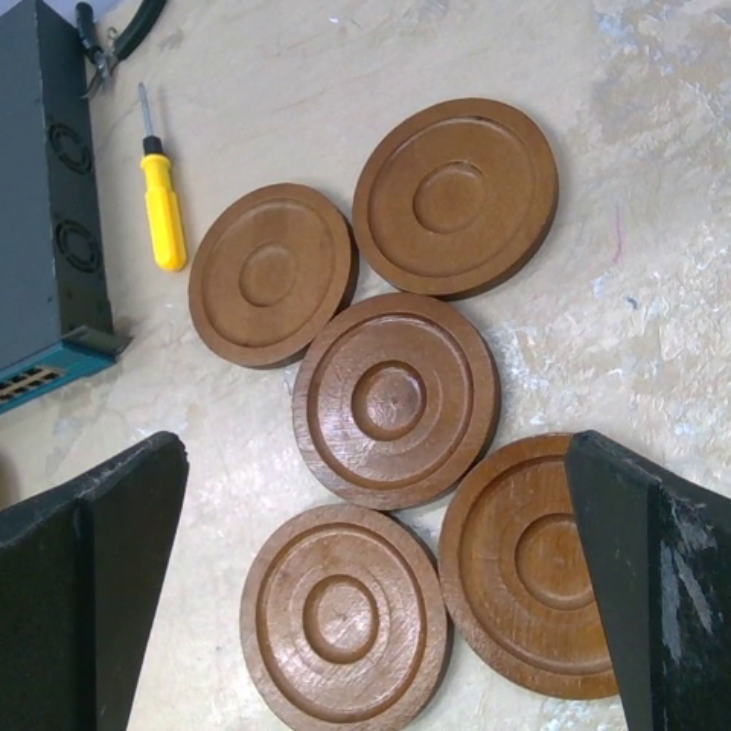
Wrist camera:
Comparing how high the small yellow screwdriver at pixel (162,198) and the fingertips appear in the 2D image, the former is higher.
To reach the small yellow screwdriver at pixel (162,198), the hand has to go left.
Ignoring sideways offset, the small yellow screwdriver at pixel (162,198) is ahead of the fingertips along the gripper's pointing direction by 0.27 meters.
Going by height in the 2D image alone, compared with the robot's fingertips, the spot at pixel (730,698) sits lower.
